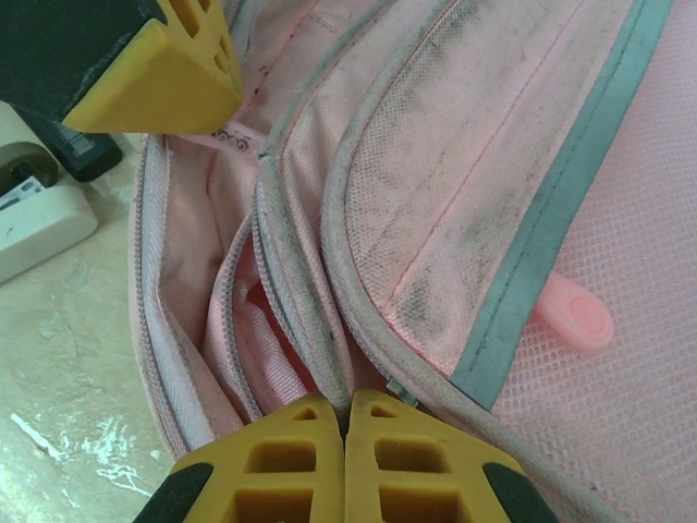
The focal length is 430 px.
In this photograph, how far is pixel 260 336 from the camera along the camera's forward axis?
0.11 meters

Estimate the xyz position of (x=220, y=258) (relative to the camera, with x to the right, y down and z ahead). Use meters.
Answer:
(-0.037, 0.000, 0.127)

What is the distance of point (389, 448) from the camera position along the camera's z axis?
0.236ft

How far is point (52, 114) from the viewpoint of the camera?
0.305ft

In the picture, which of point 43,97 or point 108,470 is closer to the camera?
point 43,97

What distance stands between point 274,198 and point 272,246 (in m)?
0.01

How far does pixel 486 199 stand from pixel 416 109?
1.17 inches

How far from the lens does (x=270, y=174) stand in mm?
101

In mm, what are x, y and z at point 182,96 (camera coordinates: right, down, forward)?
(-39, -39, 102)

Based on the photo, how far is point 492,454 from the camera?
0.215ft

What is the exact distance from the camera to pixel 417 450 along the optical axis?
0.07m

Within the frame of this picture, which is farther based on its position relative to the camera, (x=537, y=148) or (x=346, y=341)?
(x=537, y=148)

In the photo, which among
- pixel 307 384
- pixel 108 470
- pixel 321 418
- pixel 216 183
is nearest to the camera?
pixel 321 418

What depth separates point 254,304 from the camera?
114mm

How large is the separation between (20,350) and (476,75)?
0.650 ft

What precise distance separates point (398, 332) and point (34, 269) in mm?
172

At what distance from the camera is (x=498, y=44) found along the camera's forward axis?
0.12 m
